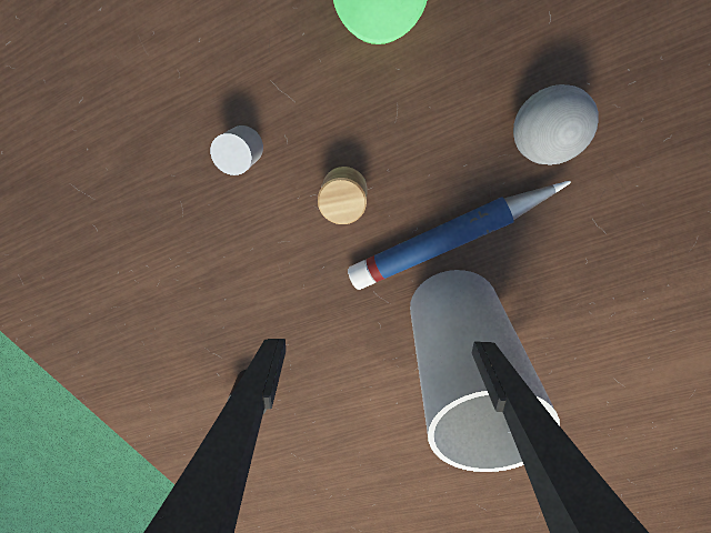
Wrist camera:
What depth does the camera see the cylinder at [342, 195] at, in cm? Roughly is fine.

Approximately 22 centimeters.

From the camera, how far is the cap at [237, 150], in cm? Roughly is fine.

Approximately 21 centimeters.

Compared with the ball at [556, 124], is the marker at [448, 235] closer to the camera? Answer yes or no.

No.

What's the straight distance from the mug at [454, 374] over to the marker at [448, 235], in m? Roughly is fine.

Approximately 0.09 meters.

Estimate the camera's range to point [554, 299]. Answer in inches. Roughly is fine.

Approximately 11 inches.

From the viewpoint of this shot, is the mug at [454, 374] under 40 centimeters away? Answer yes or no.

Yes.

